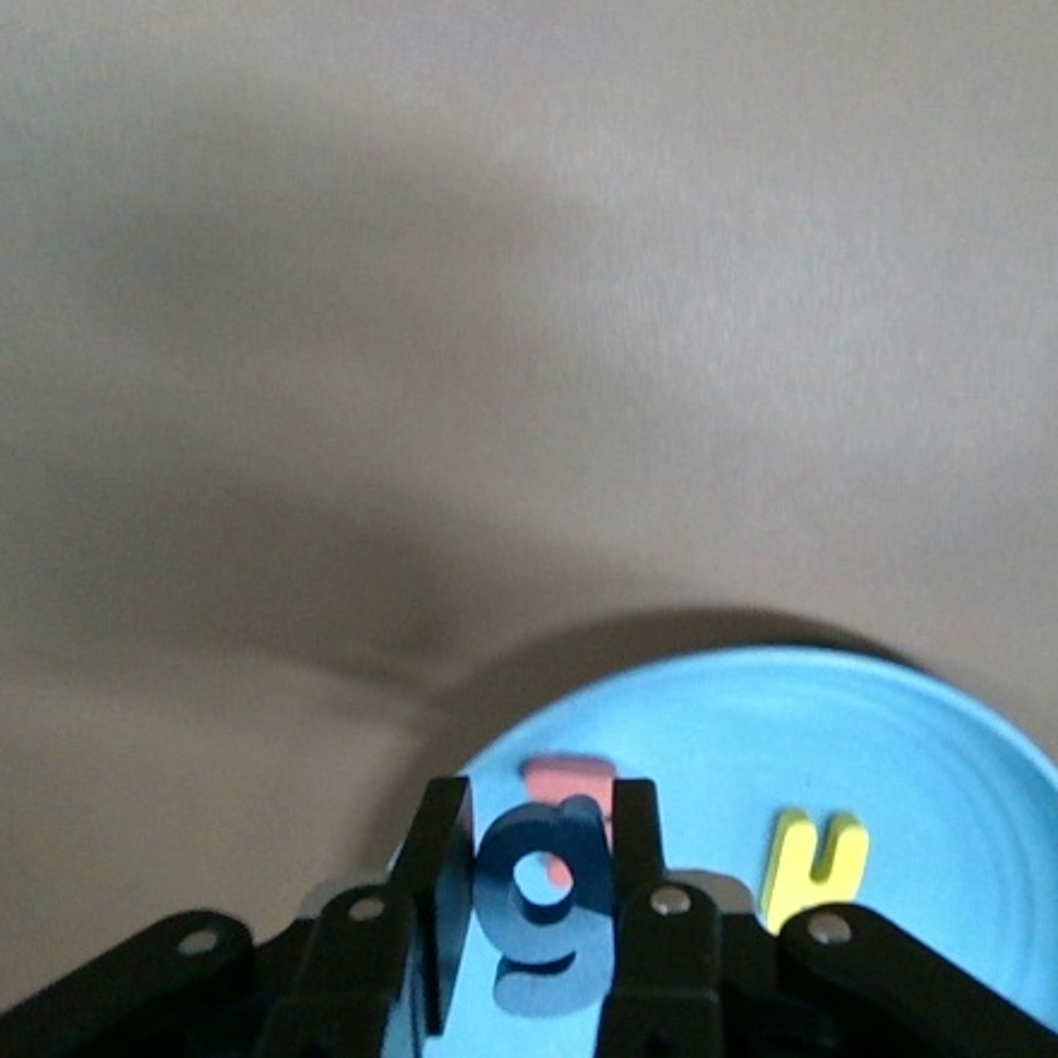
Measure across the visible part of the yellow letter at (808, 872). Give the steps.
Physical size ≈ 2.5 cm
Opposite edges: (768, 864), (860, 883)
Size in pixels = √((860 - 768)² + (883 - 864)²) = 94 px
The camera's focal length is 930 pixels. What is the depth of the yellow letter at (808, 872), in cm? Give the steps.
Depth = focal length × physical size / size in pixels = 930 × 2.5 / 94 = 24.7 cm
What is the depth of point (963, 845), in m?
0.247
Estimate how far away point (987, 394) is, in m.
0.229
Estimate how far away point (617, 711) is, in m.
0.228
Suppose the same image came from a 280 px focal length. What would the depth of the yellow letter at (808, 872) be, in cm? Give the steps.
Depth = focal length × physical size / size in pixels = 280 × 2.5 / 94 = 7.4 cm
